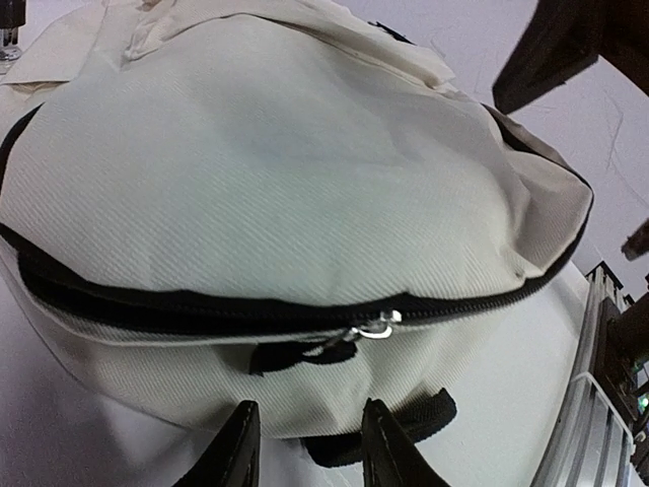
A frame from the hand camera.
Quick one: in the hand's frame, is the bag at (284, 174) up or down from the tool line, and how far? up by 2.7 inches
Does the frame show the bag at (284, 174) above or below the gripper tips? above
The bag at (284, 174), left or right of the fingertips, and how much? left by 0.3 inches
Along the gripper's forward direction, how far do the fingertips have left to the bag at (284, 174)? approx. 0.2 inches
